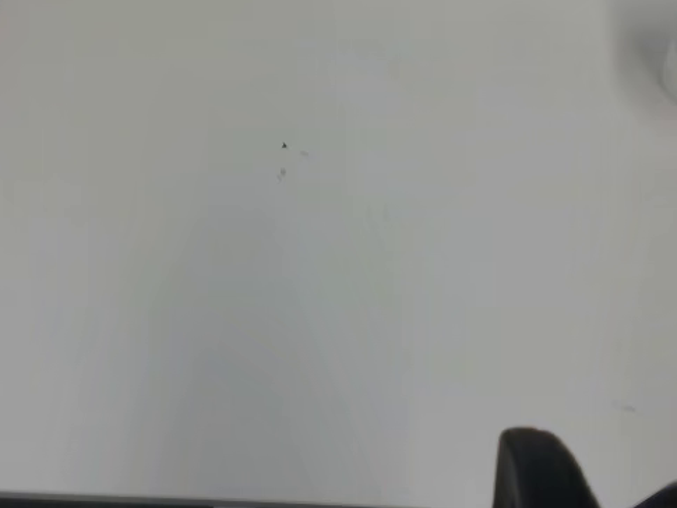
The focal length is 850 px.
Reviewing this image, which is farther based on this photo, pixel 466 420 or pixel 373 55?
pixel 373 55

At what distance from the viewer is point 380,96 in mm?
583

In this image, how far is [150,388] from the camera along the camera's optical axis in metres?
0.48

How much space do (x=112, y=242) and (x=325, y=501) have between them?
20.7cm

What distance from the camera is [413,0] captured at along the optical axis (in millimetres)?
625

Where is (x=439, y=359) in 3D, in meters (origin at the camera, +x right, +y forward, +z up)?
(0.058, 0.491, -0.061)

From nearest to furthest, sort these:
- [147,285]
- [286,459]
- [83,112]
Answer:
1. [286,459]
2. [147,285]
3. [83,112]

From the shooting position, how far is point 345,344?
0.49 m

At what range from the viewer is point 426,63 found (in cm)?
59.7

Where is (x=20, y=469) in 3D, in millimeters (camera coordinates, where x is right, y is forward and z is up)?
(-173, 458, -118)

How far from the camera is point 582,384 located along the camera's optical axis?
48.5 cm

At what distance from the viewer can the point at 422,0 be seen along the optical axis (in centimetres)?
62.5

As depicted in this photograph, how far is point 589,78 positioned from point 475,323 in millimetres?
202

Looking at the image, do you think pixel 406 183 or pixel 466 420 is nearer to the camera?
pixel 466 420

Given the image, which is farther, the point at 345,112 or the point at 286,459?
the point at 345,112

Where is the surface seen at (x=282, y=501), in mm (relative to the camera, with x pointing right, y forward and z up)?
(-30, 453, -133)

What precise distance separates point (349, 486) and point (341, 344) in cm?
8.3

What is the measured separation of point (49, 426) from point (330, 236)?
19.9cm

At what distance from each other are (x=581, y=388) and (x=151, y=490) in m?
0.24

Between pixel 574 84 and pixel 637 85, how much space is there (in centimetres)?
4.1

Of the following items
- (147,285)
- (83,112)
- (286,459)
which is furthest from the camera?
(83,112)

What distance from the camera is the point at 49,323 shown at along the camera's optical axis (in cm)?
50.0

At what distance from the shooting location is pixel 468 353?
493 mm
